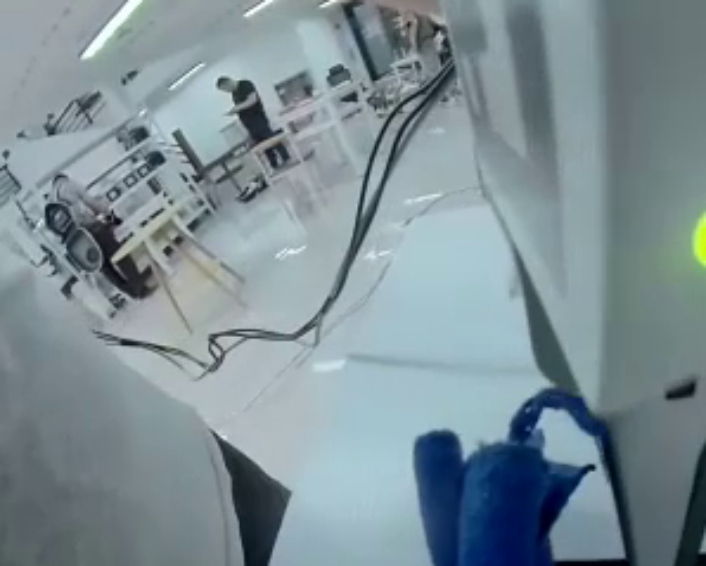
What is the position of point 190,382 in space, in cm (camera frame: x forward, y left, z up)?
(220.1, 100.4, -53.7)

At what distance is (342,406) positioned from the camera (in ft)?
0.761

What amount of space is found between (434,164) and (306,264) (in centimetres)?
132.7

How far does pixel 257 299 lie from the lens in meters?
2.528

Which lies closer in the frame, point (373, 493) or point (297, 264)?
point (373, 493)

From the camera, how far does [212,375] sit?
6.974ft

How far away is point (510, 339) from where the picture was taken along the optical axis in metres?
0.209

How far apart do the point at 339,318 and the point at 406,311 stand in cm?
162.4

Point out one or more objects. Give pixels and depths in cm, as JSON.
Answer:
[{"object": "bunched blue cloth", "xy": [484, 552], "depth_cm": 5.2}]

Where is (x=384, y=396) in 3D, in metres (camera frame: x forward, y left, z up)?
(0.220, -0.018, -0.070)

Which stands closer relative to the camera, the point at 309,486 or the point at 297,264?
the point at 309,486

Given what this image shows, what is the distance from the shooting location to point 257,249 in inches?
127.85

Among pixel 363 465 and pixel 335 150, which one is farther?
pixel 335 150

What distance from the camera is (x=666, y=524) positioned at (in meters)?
0.058

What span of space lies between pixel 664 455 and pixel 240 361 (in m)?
2.161

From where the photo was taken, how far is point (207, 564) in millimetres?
197

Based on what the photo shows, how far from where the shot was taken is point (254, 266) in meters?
3.014

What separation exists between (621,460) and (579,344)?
0.124 feet
